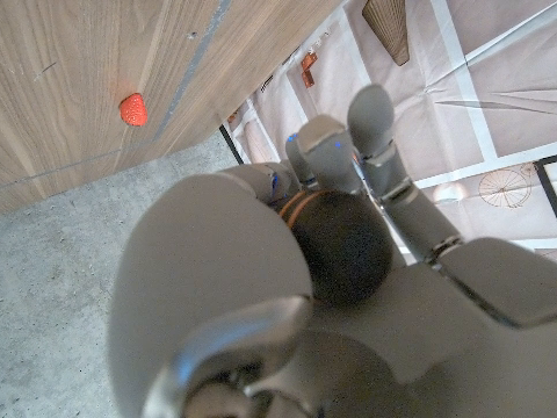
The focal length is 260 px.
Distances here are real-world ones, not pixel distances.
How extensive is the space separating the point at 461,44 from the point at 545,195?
24.5 centimetres

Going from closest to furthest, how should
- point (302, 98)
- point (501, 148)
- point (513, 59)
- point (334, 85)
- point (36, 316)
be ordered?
point (513, 59)
point (501, 148)
point (334, 85)
point (302, 98)
point (36, 316)

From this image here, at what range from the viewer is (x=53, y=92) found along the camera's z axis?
0.347m

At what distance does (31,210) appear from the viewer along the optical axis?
2.428 feet

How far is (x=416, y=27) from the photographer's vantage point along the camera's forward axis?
1.354 ft

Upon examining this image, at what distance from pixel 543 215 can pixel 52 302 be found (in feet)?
3.660

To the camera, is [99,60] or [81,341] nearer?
[99,60]

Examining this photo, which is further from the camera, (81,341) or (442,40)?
(81,341)

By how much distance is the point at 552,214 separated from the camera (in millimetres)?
374

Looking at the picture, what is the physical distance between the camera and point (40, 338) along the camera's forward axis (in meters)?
0.712

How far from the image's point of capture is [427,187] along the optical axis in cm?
50.3

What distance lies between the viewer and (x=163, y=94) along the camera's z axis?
0.498 meters

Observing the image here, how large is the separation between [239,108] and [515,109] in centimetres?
70.2

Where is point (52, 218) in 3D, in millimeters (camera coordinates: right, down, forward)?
(-637, 27, 763)

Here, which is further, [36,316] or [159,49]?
[36,316]

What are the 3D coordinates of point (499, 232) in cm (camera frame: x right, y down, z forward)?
(39.2, 3.9, 43.8)

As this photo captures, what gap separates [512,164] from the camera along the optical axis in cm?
38.7

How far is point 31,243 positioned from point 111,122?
0.482 meters

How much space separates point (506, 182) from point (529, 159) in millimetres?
44

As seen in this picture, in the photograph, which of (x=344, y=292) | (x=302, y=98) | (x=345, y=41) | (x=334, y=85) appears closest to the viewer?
(x=344, y=292)

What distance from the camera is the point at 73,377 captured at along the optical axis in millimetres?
737

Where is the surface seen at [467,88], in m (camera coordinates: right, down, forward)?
(0.296, -0.172, 0.394)

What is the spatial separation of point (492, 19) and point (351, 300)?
46.9 cm
